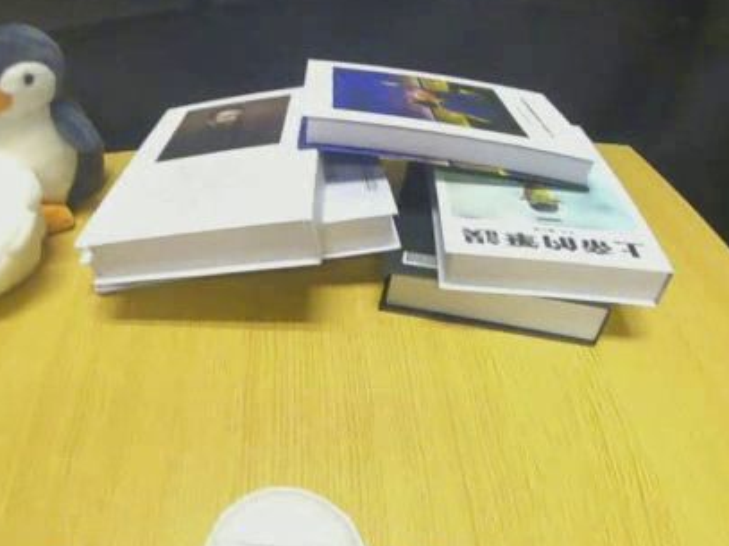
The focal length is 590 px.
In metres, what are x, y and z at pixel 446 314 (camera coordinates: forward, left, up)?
(0.423, -0.060, -0.033)

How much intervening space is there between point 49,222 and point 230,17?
36.4 cm

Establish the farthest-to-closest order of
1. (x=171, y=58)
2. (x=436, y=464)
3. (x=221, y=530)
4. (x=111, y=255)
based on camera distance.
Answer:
(x=171, y=58) → (x=111, y=255) → (x=436, y=464) → (x=221, y=530)

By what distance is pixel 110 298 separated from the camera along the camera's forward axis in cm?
43.0

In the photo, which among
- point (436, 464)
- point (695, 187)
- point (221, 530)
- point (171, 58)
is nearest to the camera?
point (221, 530)

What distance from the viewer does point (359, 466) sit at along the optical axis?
0.315 m

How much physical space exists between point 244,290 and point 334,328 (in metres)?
0.081

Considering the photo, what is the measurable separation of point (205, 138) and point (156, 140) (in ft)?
0.188

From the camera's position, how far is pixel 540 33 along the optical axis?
2.196 feet

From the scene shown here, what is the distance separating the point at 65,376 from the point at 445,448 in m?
0.259

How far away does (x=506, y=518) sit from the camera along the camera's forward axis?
0.951ft

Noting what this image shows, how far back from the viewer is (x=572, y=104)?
0.740 meters

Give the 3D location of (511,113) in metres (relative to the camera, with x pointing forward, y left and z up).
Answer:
(0.500, -0.136, 0.163)

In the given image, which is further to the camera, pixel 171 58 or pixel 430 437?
pixel 171 58

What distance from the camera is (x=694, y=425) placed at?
0.343m

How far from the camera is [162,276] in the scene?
0.382m

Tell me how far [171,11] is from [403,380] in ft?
1.870

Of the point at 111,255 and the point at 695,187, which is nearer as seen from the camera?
the point at 111,255

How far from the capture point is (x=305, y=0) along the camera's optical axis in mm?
636

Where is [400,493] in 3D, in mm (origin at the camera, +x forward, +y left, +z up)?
(302, -24, -136)

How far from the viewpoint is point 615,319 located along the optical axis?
0.427 m

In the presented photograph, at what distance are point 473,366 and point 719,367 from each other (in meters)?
0.202

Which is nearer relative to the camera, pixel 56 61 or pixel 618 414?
pixel 618 414
